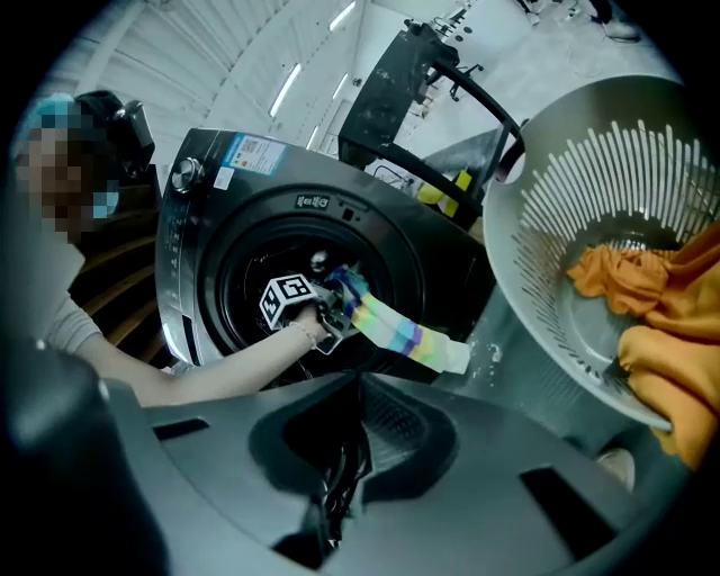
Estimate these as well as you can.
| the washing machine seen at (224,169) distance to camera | 21 centimetres |
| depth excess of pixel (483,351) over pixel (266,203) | 14 centimetres |
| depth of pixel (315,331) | 29 centimetres |
